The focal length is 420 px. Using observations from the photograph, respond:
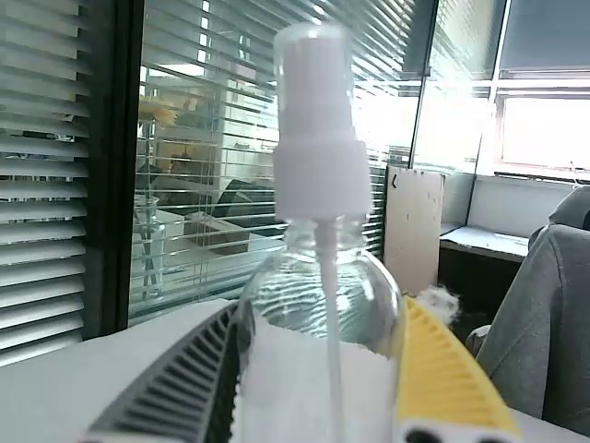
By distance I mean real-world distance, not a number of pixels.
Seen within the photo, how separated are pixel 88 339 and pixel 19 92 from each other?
0.300 metres

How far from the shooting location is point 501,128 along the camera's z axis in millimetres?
2130

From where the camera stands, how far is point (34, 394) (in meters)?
0.382

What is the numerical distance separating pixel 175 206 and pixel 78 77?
23.2cm

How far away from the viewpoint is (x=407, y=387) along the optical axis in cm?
8.6

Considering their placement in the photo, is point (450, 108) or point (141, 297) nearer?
point (141, 297)

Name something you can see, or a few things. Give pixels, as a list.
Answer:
- clear bottle (318, 305)

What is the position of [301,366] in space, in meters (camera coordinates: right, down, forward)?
(0.002, 0.033, 0.097)

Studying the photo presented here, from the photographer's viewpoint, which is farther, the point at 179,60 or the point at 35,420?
the point at 179,60

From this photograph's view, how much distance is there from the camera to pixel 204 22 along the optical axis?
24.96 inches

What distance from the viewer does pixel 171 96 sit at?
61.8 cm

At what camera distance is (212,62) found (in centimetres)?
66.4

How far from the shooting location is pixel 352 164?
0.320 ft

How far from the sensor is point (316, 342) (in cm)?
9.6

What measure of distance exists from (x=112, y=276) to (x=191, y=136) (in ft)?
0.820

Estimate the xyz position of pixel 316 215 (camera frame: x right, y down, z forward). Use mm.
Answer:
(5, -2, 97)

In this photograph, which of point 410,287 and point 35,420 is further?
point 410,287

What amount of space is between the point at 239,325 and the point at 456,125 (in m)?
1.759
